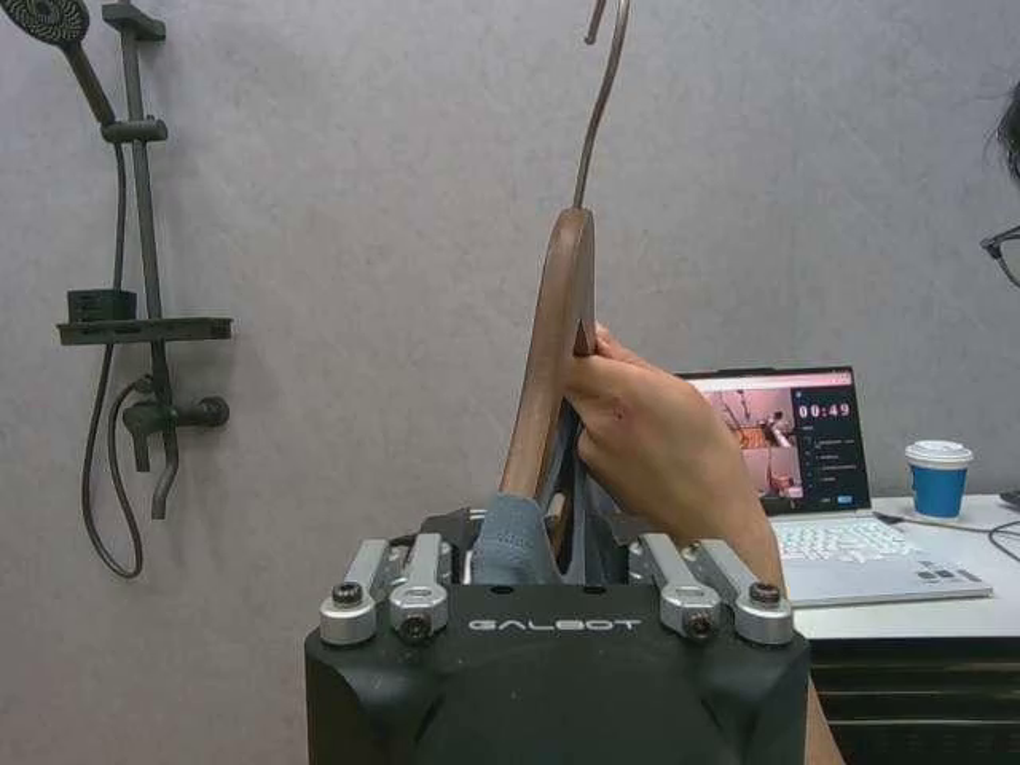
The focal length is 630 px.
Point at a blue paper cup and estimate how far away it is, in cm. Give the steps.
Location: (936, 477)
Edges: (939, 440), (939, 518)
Span in the image = 518 - 440 = 78 px
Physical span: about 12.4 cm
Depth = focal length * physical span / span in the image = 630 * 12.4 / 78 = 100.2 cm
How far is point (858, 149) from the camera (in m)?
1.11
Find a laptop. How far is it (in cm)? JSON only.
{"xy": [786, 439], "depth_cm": 98.2}
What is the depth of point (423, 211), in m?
1.17
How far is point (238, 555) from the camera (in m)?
1.27
